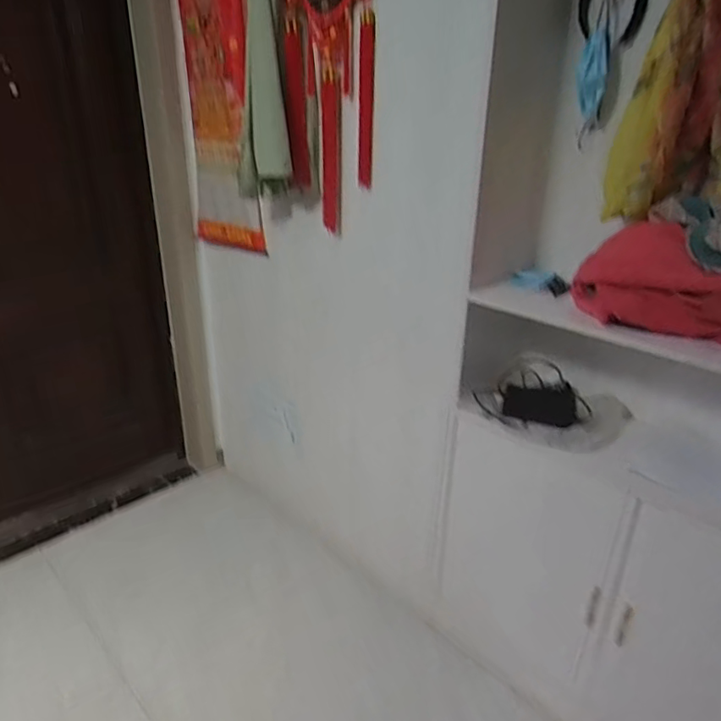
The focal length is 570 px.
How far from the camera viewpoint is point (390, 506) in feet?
6.092

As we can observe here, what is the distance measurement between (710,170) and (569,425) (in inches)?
25.31

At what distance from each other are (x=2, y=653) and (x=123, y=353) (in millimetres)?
1137

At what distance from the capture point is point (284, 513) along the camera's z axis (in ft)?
7.173

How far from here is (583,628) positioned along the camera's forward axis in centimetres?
144.6

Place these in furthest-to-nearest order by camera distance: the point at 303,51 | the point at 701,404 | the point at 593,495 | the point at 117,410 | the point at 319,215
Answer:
the point at 117,410
the point at 319,215
the point at 303,51
the point at 593,495
the point at 701,404

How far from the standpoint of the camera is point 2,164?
1.869m

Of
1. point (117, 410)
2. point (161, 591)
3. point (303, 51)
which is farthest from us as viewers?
point (117, 410)

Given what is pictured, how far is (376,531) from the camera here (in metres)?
1.901

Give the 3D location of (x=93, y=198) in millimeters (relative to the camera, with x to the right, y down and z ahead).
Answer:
(-981, -595, 2082)

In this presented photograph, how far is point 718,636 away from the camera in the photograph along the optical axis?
45.28 inches

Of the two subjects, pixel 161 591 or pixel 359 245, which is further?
pixel 161 591

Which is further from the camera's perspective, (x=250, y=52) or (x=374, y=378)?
(x=374, y=378)

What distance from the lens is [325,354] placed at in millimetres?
1962

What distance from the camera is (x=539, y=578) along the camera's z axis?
1.545 m

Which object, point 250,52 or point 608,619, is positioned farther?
point 250,52

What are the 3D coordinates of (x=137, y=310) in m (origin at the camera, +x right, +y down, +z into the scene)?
(-0.922, -0.208, 2.341)

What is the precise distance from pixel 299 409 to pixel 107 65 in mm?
1372

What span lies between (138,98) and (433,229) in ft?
4.321

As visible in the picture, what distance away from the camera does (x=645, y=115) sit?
121.5 cm

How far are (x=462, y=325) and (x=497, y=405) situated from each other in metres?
0.257

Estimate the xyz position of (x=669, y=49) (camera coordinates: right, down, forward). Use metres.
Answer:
(0.631, -0.634, 1.155)

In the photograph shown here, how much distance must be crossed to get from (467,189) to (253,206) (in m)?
0.876
